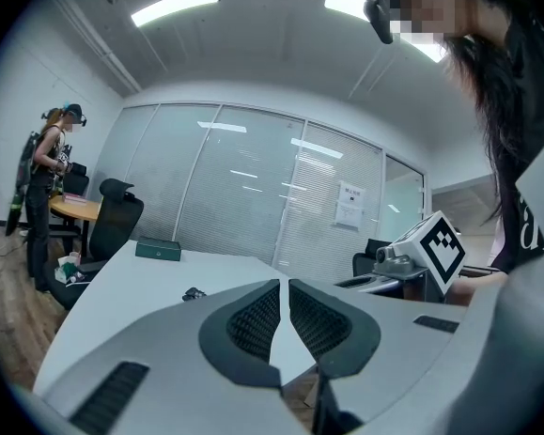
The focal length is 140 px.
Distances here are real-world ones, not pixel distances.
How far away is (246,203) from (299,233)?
0.600 meters

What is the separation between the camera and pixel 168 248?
66.7 cm

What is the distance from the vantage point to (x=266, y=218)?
1.388m

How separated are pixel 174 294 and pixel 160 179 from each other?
1519mm

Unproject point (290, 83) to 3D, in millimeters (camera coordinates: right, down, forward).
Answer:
(229, -1837, 1470)

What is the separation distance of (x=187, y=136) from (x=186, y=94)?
79.2 centimetres

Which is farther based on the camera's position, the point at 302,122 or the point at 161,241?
the point at 302,122

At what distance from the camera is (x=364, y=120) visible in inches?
57.74

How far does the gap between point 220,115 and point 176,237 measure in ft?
4.896

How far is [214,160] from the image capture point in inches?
55.47

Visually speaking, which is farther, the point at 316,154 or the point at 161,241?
the point at 316,154

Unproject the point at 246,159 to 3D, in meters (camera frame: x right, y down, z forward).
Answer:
(-0.271, -0.610, 1.415)

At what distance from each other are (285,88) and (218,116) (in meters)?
0.955

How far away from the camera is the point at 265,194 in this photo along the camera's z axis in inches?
55.13

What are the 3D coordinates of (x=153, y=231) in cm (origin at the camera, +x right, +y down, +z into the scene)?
(-133.3, 16.9, 135.7)

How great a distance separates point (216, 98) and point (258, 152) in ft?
3.413

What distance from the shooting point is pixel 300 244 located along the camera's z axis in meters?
1.377

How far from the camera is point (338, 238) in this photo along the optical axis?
138.3 centimetres

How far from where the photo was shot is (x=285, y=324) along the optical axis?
1.395 feet

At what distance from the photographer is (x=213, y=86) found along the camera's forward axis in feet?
4.768

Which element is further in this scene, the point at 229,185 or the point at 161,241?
the point at 229,185
